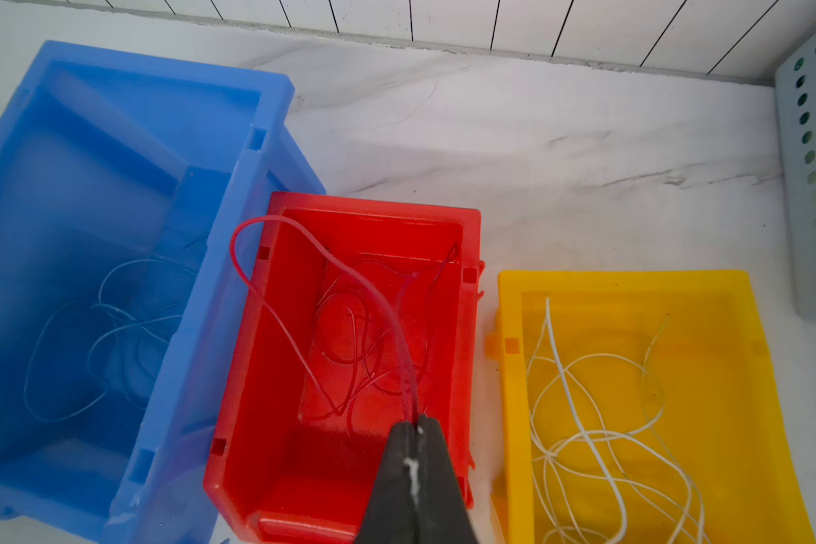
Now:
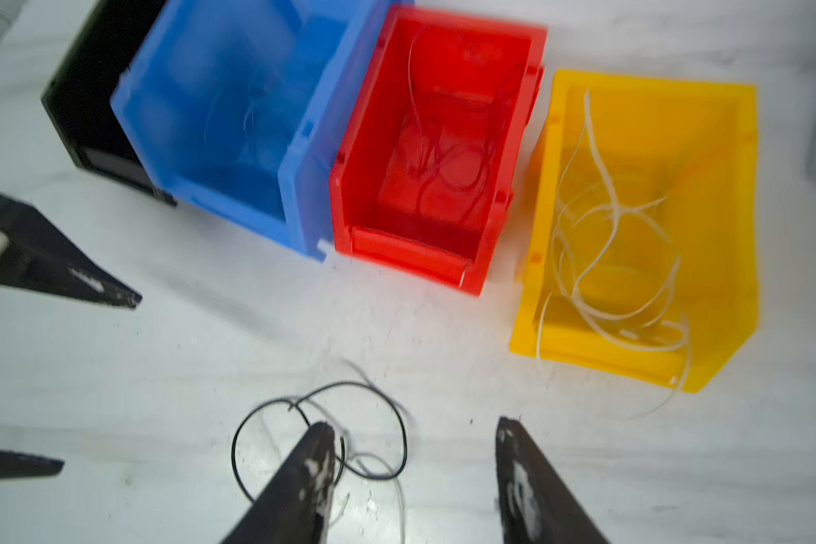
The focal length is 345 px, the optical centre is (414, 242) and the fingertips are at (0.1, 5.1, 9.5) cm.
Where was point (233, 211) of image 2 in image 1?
[69, 528]
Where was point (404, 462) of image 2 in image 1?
out of view
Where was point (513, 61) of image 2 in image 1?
[446, 242]
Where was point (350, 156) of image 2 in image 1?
[233, 434]
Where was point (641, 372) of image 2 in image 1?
out of view
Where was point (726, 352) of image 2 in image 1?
out of view
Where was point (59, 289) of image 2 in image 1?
out of view
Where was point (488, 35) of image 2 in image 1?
[409, 222]
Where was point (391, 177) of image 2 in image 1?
[309, 393]
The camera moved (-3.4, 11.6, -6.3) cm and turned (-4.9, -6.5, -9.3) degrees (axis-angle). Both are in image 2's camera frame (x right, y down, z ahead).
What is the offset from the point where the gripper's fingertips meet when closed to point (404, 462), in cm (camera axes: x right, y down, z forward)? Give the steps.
In image 1: out of view, so can't triangulate
Estimated depth ≈ 26.5 cm
Right of the camera ≈ -0.7 cm
Down from the camera ≈ 15.7 cm
From the fingertips = (right, down, depth) - fingertips = (-0.7, 15.7, 26.5) - (0.1, 5.1, 9.5) = (-0.8, 10.6, 17.0) cm
Between the fingers? no
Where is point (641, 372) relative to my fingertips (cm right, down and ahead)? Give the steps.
In image 1: out of view, so can't triangulate
Estimated depth ≈ 22.8 cm
Right of the camera ≈ 15.1 cm
Down from the camera ≈ 8.0 cm
From the fingertips = (right, down, depth) - fingertips = (15.1, 8.0, 22.8) - (0.1, 5.1, 9.5) = (15.0, 2.9, 13.3) cm
Between the fingers? no
